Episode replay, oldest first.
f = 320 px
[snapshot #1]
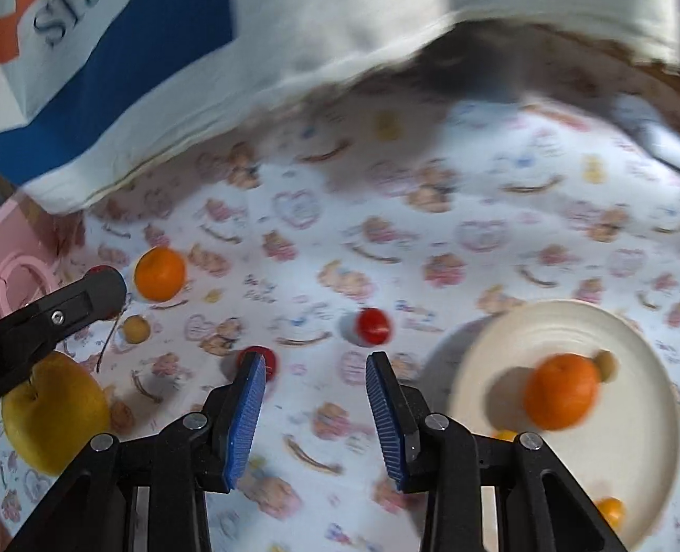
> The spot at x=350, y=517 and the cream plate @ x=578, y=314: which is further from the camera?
The cream plate @ x=578, y=314
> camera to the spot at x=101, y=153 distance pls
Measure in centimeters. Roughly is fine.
17cm
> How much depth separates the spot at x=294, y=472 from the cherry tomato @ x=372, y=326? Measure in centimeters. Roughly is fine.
5cm
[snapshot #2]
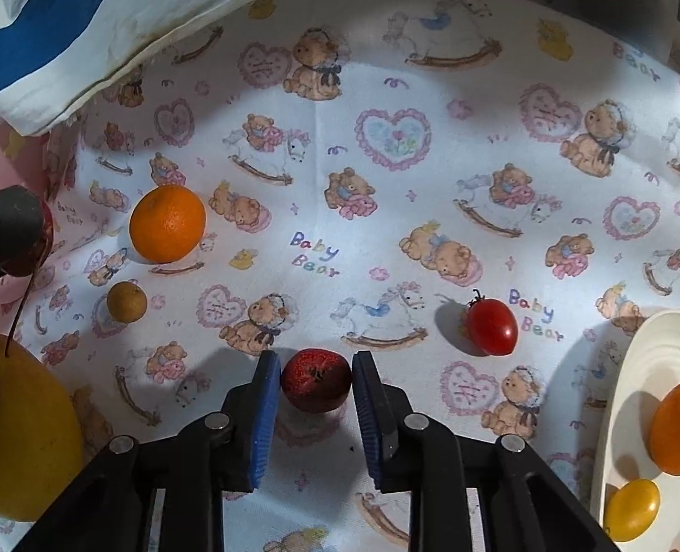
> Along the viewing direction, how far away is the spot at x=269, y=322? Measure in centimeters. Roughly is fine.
16cm
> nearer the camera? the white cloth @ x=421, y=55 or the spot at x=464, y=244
The white cloth @ x=421, y=55
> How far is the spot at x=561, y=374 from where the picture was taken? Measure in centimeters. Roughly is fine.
13cm
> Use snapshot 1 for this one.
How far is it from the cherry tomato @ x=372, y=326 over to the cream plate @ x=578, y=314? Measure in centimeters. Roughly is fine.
16cm
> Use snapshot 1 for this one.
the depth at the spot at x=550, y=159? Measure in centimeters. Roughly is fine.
15cm
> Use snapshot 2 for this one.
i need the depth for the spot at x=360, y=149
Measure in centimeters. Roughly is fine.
15cm
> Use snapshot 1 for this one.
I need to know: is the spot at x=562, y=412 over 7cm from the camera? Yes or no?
Yes
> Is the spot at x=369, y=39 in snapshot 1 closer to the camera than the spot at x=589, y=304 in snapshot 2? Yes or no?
Yes
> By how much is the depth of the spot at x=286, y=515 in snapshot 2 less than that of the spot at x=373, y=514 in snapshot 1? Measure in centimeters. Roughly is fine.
4cm
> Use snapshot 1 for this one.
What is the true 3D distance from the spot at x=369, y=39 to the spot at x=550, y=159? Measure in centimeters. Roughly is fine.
14cm
